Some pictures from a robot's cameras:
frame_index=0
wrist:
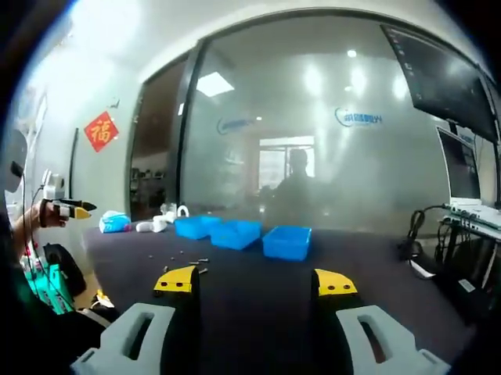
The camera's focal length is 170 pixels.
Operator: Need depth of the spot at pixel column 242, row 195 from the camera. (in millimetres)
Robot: 856mm
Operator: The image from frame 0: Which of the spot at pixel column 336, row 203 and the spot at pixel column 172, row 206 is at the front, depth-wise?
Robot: the spot at pixel column 336, row 203
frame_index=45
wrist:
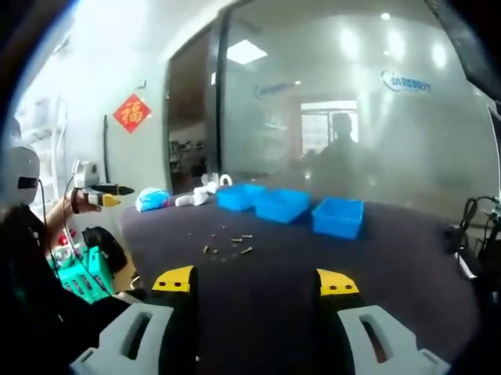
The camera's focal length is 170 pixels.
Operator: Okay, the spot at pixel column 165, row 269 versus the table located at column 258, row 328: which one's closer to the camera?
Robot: the table located at column 258, row 328
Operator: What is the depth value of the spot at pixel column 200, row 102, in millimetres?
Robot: 1213mm
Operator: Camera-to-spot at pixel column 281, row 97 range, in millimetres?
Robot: 714mm
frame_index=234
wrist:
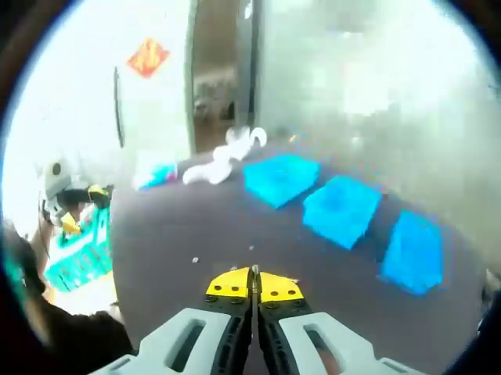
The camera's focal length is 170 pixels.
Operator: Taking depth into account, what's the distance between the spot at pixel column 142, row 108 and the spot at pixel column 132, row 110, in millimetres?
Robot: 104mm
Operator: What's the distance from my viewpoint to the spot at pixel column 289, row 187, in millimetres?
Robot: 352mm
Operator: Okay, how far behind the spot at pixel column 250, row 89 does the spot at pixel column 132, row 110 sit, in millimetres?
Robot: 346mm
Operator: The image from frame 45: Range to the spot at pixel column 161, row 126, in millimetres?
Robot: 1483mm
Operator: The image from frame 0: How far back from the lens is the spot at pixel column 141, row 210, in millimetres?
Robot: 1429mm
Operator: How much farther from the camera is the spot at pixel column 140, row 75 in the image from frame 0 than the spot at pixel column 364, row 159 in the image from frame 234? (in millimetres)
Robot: 745mm
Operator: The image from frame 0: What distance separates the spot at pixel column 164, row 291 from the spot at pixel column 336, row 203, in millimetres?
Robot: 730mm
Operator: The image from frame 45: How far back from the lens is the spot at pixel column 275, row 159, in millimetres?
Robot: 827mm
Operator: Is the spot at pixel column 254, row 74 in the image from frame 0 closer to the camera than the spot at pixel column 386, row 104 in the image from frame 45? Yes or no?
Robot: no
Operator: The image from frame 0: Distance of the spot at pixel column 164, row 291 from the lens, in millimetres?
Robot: 67mm
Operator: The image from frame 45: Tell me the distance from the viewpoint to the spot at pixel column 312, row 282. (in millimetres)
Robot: 225mm
